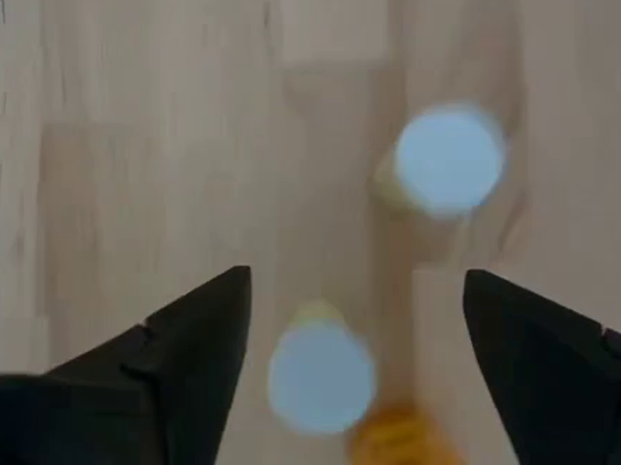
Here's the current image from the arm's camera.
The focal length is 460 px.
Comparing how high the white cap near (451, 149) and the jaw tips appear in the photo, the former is higher.
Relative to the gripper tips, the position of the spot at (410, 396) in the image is lower.
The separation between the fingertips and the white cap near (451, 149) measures 42 millimeters.
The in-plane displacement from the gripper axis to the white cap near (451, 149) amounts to 22 millimeters right and 32 millimeters up.
